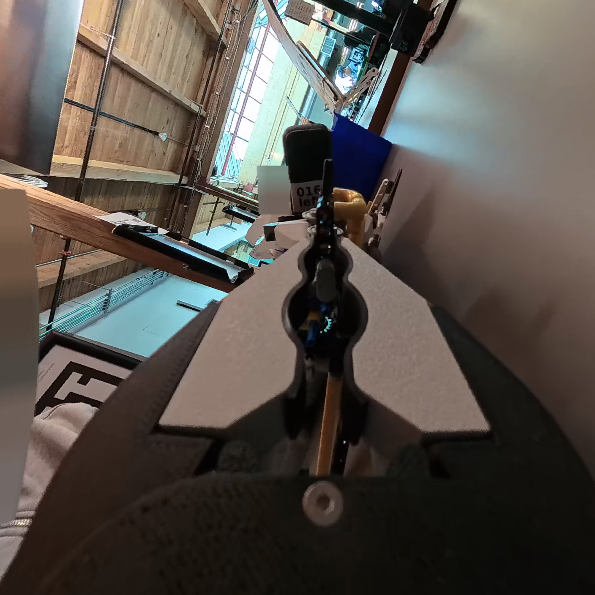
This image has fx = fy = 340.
further back: the surface at (297, 468) or the surface at (60, 351):
The surface at (60, 351)
the surface at (497, 100) vs the surface at (154, 401) nearer camera:
The surface at (154, 401)
depth of the surface at (138, 113):
181.1 in
d_depth(the surface at (148, 330), the surface at (326, 353)):
185.3 in
the surface at (497, 100) → the surface at (154, 401) length:
9.3 in
distance the surface at (138, 113) to the surface at (60, 351):
193.0 in
the surface at (297, 468) → the surface at (326, 353) length:
8.5 in
